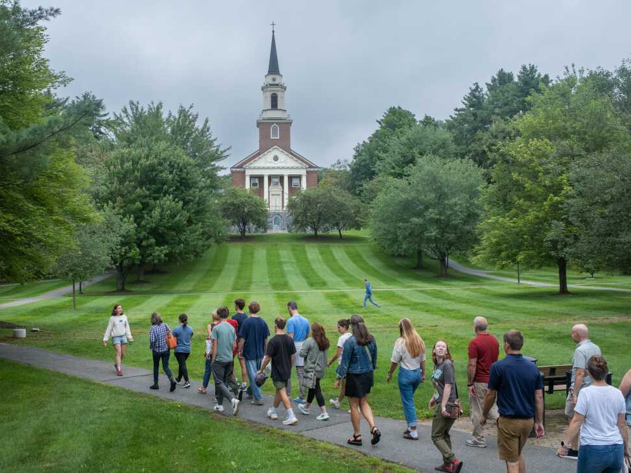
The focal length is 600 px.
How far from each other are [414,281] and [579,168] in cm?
2447

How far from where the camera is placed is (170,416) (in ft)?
36.1

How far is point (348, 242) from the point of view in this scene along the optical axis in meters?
74.7

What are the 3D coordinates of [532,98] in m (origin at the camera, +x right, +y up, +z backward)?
(15.58, 9.93, -43.15)

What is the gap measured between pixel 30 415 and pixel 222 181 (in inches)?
2232

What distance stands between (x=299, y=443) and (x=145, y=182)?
42521 mm

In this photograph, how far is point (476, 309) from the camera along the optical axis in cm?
2810

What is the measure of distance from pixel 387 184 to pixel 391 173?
28.4ft

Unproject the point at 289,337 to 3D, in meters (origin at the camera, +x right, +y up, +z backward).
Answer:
(-0.47, -1.83, -10.80)

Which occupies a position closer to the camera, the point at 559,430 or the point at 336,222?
the point at 559,430

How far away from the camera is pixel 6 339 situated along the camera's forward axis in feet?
72.2

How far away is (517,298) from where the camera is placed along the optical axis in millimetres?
32759

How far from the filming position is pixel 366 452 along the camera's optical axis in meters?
9.09

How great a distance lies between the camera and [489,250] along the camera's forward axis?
120 feet

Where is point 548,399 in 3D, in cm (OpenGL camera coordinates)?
(486, -341, -1254)

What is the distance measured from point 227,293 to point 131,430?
29.4 metres

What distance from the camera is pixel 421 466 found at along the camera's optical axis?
27.8ft

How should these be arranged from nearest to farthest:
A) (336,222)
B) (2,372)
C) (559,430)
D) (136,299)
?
(559,430) < (2,372) < (136,299) < (336,222)

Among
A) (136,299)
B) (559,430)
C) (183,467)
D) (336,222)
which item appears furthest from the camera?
(336,222)

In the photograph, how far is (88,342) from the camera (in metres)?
20.7

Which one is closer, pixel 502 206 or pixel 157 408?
pixel 157 408

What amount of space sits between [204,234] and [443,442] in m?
46.3

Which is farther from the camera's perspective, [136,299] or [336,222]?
[336,222]
